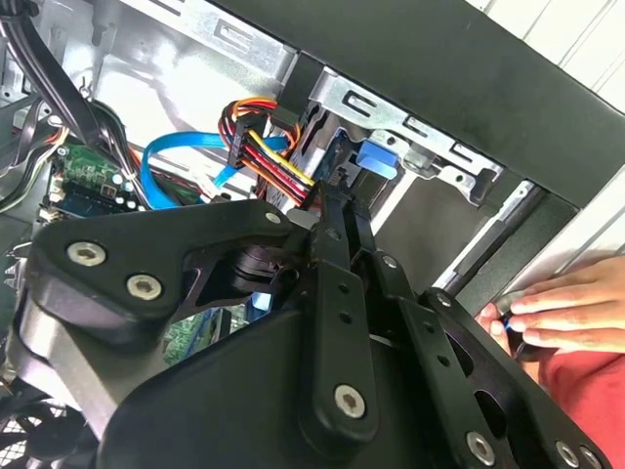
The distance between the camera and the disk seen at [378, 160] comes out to 0.154 m.
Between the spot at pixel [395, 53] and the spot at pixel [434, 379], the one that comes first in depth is the spot at pixel [434, 379].
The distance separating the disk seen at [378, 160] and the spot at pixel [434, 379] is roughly 0.097 m.
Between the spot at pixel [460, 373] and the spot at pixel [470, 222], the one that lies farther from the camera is the spot at pixel [470, 222].
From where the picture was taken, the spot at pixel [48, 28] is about 0.210 m away.
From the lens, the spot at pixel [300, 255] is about 0.114 m away.
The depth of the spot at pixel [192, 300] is 0.096 m.
